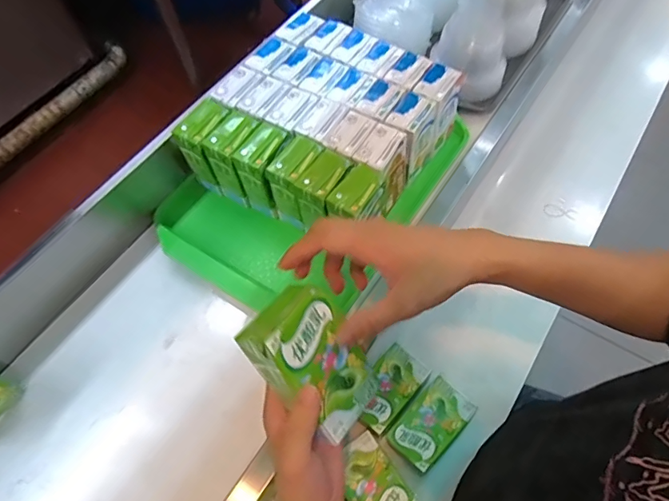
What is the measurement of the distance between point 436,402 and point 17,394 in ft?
1.565

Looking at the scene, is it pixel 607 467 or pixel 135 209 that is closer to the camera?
pixel 607 467

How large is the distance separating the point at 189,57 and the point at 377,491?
1.756 meters

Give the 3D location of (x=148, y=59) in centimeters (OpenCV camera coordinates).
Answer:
(-67.0, -69.6, 185.9)

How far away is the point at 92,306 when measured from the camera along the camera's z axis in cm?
60.3

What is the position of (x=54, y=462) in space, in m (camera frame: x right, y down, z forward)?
(-0.292, 0.225, 0.526)

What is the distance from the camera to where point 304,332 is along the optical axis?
34.6 cm

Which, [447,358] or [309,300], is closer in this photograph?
[309,300]

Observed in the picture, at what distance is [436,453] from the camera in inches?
21.99

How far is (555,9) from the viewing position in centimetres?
86.4

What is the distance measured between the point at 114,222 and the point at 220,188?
0.144 meters

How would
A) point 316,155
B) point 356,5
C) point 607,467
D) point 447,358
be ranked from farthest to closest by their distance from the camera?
point 356,5 > point 447,358 > point 316,155 > point 607,467

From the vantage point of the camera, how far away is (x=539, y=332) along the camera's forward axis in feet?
2.122

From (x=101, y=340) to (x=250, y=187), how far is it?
250 millimetres

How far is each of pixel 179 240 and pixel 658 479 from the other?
55.1cm

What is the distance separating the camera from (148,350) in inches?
22.56

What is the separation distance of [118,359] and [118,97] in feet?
5.236

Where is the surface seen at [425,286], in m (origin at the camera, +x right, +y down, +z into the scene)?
(0.069, 0.027, 0.344)

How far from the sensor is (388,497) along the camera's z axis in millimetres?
542

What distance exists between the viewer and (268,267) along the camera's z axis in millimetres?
610

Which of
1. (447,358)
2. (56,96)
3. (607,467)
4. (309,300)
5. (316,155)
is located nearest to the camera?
(607,467)

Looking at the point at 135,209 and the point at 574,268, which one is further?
the point at 135,209

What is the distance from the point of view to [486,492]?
36.1 centimetres
